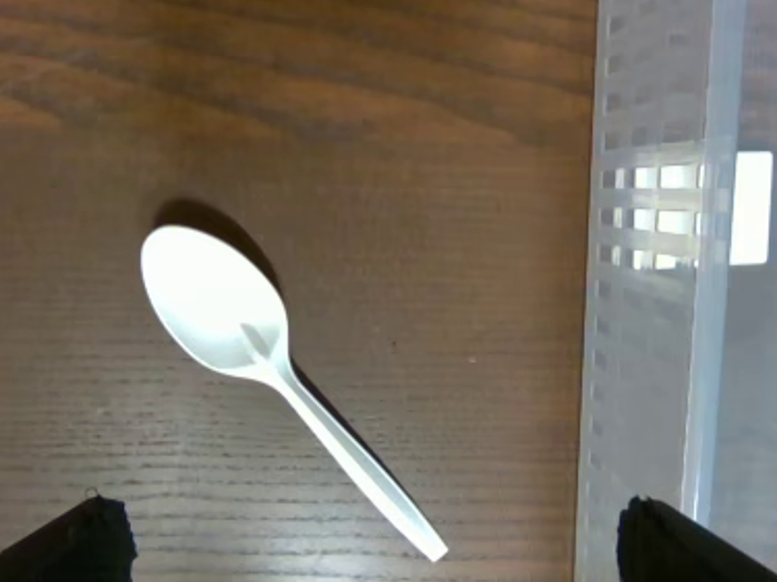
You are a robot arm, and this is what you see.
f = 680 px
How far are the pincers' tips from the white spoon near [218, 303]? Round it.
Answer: My estimate: 15 centimeters.
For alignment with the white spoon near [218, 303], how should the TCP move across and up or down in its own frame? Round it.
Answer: Move the gripper 5 centimeters left and 3 centimeters down.
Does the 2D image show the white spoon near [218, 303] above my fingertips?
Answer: Yes.
